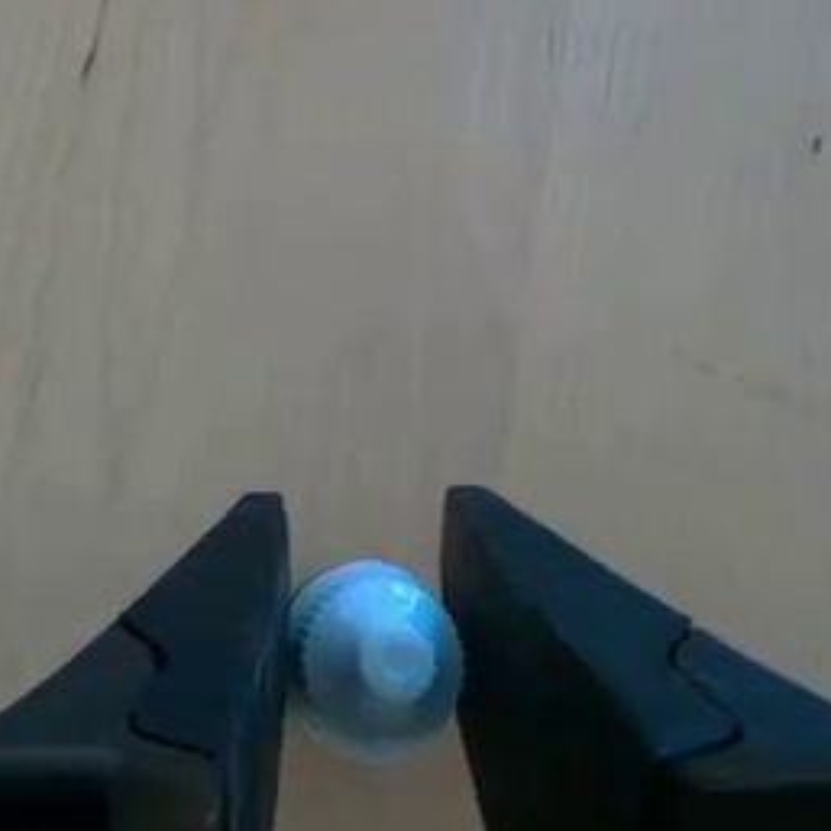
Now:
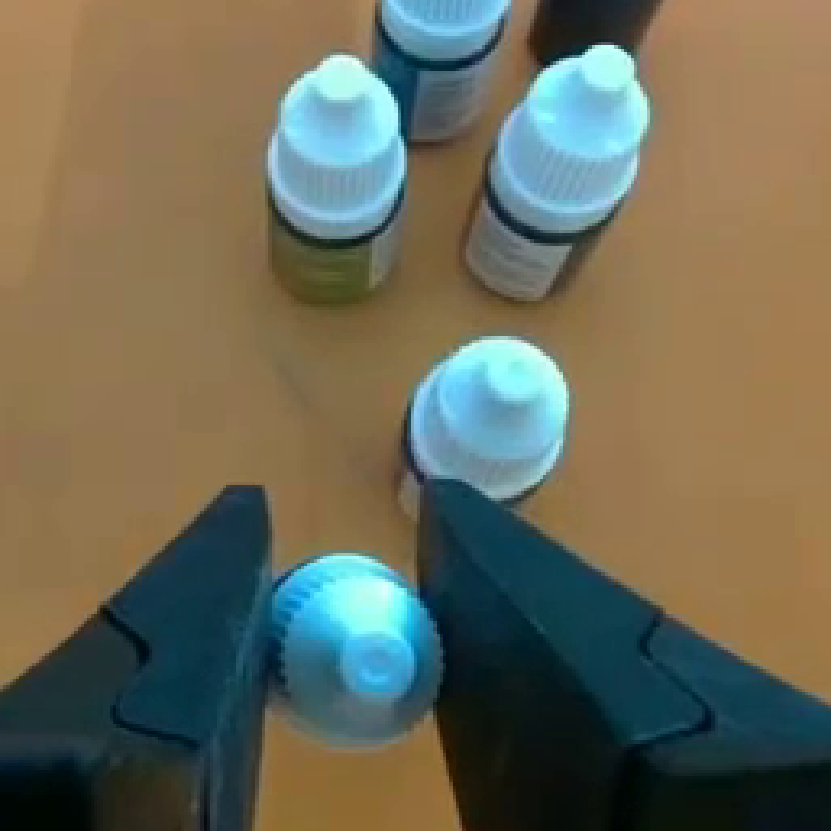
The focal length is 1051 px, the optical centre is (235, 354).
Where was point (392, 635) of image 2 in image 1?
moved
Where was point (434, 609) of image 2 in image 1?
on the gripper
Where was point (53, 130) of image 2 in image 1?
out of view
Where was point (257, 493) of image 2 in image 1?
on the gripper
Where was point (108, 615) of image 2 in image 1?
on the gripper
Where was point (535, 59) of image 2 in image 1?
out of view
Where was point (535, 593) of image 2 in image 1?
on the gripper
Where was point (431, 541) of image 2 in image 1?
on the gripper
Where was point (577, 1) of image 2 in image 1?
out of view
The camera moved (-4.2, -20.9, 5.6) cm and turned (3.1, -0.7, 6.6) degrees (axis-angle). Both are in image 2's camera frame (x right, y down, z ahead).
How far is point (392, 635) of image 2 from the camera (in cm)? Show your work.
Same point in image 1: it moved, so can't triangulate
Estimated depth ≈ 9.1 cm
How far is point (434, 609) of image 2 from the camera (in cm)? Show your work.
Same point in image 1: it moves with the camera, so can't triangulate
Estimated depth ≈ 10.1 cm
